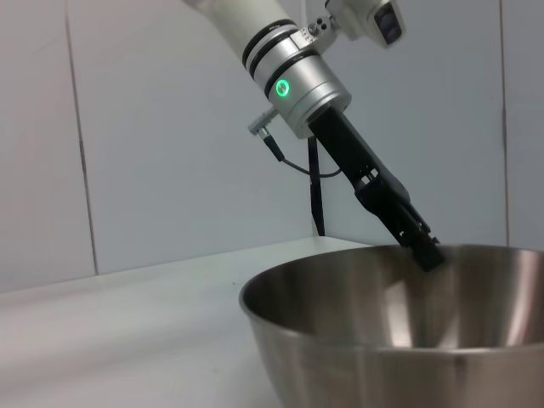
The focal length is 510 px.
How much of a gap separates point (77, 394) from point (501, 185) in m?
0.528

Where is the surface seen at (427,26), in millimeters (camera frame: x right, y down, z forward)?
(205, -244, 710)

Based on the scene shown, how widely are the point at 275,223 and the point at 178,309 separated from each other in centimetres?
39.6

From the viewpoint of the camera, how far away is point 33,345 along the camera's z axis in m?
0.520

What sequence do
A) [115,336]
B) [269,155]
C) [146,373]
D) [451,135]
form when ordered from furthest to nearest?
[269,155] > [451,135] > [115,336] > [146,373]

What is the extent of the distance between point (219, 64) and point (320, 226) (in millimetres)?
367

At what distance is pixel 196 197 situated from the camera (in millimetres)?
890

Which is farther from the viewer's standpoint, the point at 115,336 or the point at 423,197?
the point at 423,197

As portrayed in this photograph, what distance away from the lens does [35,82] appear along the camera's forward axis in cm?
75.1

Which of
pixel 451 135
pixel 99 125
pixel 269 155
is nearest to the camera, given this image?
pixel 451 135

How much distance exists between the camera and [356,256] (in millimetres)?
402

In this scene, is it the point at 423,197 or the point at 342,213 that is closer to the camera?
the point at 423,197

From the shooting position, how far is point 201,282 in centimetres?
73.0

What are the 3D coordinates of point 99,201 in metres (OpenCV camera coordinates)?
(-0.279, -0.005, 0.811)

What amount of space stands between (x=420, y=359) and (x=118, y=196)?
69.5cm

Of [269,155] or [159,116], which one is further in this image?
[269,155]

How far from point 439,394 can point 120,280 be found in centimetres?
64.9

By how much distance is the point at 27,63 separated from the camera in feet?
2.439

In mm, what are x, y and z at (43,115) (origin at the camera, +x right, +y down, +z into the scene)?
(-342, -132, 760)

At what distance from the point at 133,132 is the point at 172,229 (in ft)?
0.570

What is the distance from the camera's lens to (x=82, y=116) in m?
0.785

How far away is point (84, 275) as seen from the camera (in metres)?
0.812

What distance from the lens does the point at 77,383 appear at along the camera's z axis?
0.422 metres
